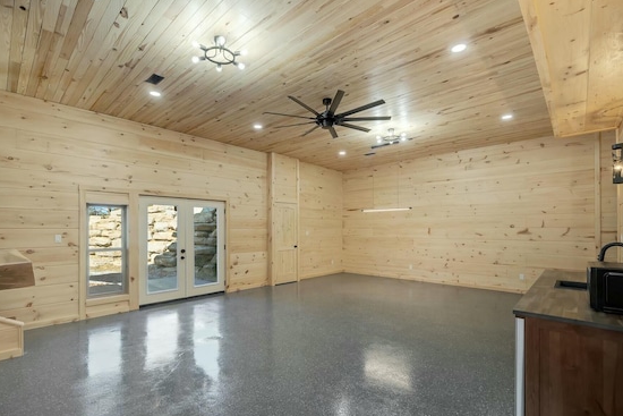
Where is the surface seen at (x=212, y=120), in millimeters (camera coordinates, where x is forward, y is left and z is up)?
(5225, 1676, 1459)

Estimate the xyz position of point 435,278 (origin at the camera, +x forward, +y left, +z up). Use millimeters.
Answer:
(7578, -3027, -1733)

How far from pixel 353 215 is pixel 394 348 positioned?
600 cm

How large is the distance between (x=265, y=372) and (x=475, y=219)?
19.8 ft

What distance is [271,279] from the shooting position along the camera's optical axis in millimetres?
7220

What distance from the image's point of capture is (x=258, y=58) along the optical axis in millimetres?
3334

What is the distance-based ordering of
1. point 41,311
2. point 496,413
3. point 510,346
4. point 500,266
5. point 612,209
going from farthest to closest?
point 500,266 → point 612,209 → point 41,311 → point 510,346 → point 496,413

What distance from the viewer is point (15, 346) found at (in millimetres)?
3224

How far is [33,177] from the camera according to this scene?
426cm

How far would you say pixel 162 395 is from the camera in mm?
2484

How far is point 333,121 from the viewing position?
418cm

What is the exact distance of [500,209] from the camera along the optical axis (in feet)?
22.2

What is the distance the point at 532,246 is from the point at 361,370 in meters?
5.31

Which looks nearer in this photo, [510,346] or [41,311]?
[510,346]

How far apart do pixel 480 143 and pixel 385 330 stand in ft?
15.7

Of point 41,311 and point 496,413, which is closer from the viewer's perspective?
point 496,413

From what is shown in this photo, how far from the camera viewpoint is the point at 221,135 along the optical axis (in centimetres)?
605

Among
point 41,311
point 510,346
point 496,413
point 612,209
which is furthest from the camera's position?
point 612,209

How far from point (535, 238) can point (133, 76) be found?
7479 mm

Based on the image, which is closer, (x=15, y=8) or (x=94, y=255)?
(x=15, y=8)

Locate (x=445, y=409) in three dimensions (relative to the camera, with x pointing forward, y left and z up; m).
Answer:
(2.29, -1.01, -1.52)

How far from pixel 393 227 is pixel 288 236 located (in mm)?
2888

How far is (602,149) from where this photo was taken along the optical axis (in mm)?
5706
